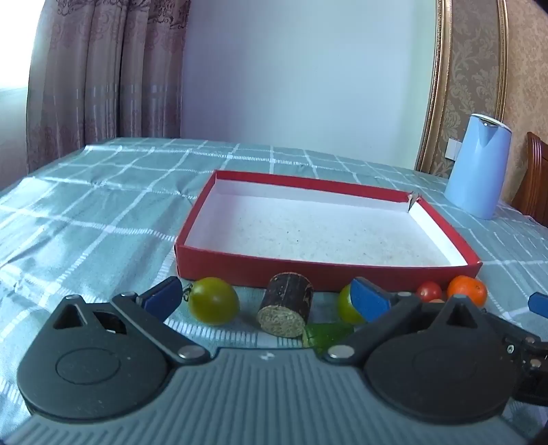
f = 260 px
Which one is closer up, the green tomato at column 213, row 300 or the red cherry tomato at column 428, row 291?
Closer: the green tomato
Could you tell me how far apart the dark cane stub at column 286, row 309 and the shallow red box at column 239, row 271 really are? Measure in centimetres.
About 5.5 centimetres.
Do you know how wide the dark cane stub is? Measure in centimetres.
Somewhere near 3.2 centimetres.
